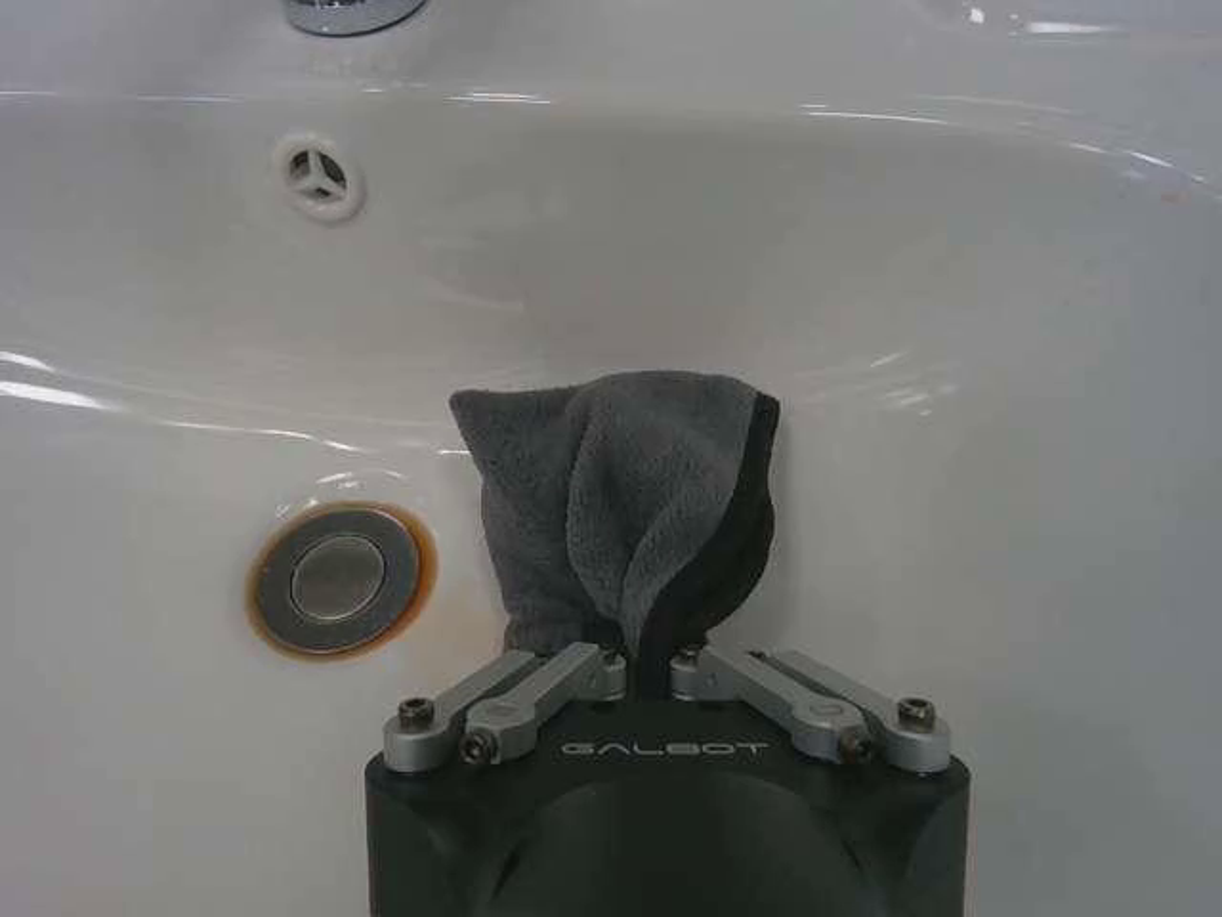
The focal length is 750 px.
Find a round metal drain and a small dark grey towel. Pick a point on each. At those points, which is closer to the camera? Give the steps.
Round metal drain: pixel (337, 583), depth ~ 26.5 cm
Small dark grey towel: pixel (621, 507), depth ~ 18.4 cm
Compare the depths: 18.4 < 26.5
Answer: small dark grey towel
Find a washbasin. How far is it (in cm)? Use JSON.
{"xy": [965, 276], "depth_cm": 20.8}
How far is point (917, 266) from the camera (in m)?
0.210
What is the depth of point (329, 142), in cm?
22.1
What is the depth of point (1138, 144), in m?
0.189
